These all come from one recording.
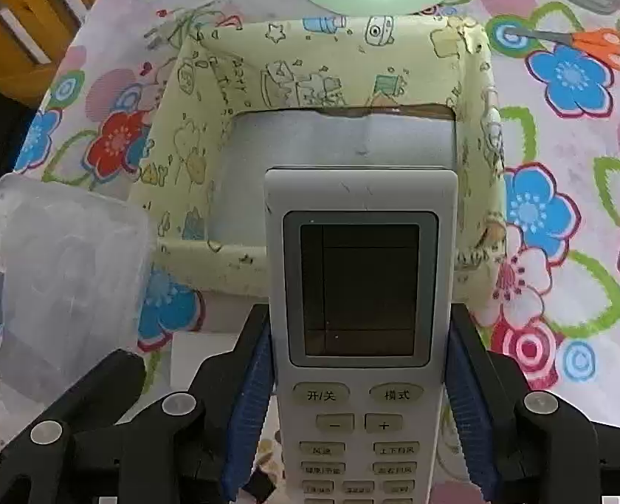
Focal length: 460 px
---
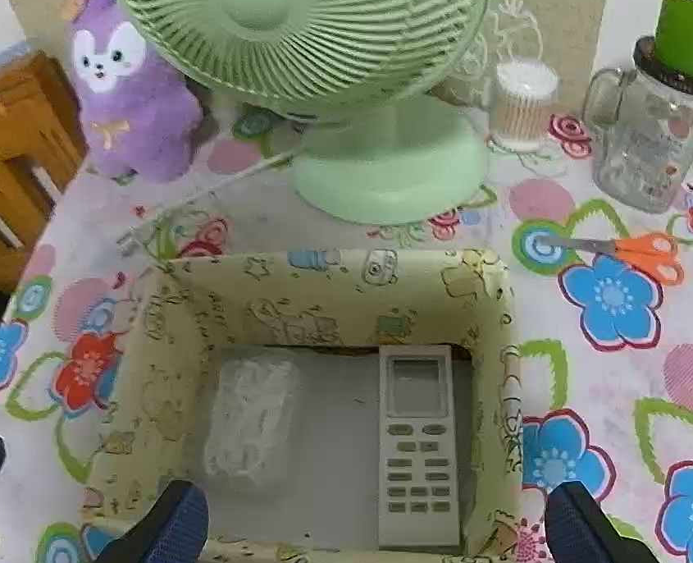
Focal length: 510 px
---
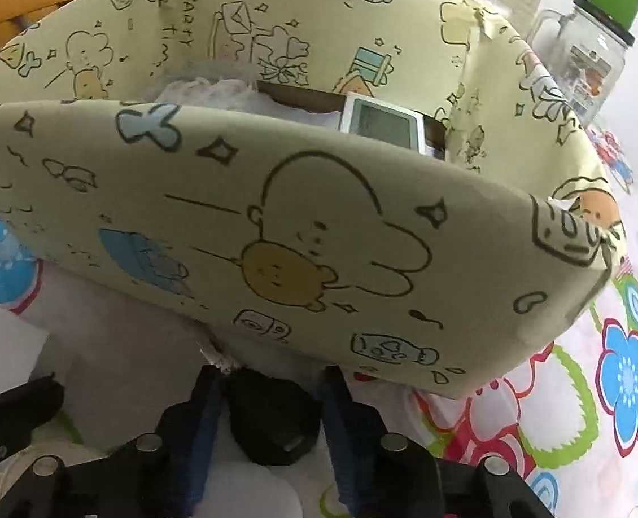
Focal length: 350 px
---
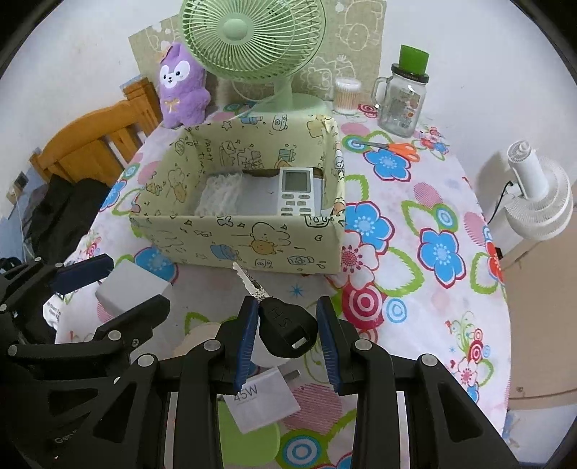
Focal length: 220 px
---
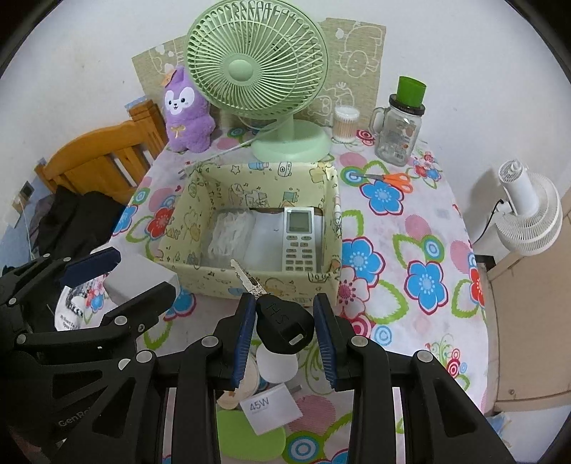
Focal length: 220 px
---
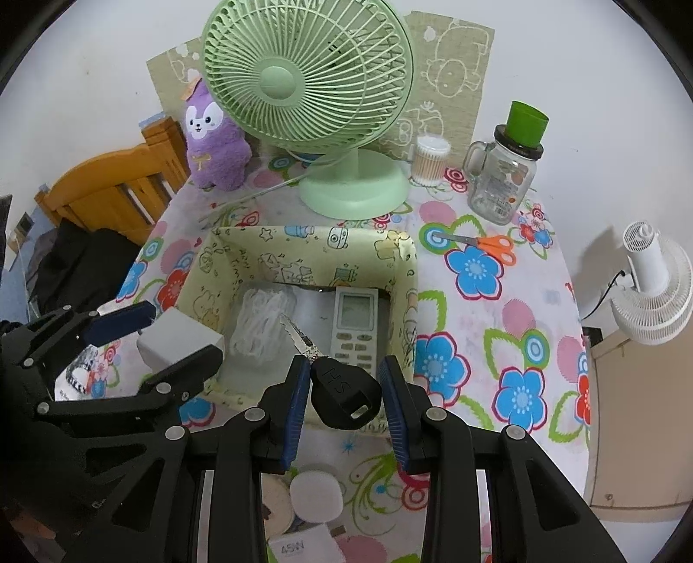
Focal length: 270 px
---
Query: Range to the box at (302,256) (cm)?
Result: 24.8 cm
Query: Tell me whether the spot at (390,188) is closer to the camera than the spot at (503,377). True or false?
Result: false
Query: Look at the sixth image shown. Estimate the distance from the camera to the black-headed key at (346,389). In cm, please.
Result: 11.3 cm
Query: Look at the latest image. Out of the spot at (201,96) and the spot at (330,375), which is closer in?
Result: the spot at (330,375)
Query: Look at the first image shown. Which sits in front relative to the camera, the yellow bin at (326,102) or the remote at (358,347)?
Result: the remote
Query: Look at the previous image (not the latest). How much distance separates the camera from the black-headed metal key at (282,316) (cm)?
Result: 11.5 cm
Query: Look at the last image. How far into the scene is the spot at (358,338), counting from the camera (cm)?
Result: 24.9 cm
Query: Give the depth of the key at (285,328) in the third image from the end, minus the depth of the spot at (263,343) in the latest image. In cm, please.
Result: -14.2 cm
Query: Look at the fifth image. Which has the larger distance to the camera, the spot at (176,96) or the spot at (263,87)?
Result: the spot at (176,96)
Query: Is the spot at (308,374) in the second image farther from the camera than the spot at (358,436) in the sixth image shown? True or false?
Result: true
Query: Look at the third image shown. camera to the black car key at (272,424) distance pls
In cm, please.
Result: 10.5 cm
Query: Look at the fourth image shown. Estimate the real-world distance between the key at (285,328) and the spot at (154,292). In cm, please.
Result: 8.4 cm
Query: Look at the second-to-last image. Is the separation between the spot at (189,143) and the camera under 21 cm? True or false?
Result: false
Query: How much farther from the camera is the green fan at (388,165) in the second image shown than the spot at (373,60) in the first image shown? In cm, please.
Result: 14.0 cm
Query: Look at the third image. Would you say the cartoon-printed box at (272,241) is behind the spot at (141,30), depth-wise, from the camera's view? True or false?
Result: false
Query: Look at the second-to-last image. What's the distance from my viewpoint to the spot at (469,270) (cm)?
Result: 27.2 cm
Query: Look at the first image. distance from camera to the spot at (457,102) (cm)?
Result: 28.7 cm
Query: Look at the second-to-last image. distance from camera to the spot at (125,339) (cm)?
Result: 7.7 cm
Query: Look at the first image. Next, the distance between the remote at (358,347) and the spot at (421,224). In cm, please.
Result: 3.4 cm
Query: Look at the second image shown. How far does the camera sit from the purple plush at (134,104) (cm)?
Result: 41.5 cm
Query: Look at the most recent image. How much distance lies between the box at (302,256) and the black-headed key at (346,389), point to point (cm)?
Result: 16.2 cm
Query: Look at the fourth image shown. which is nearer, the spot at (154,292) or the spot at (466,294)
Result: the spot at (154,292)
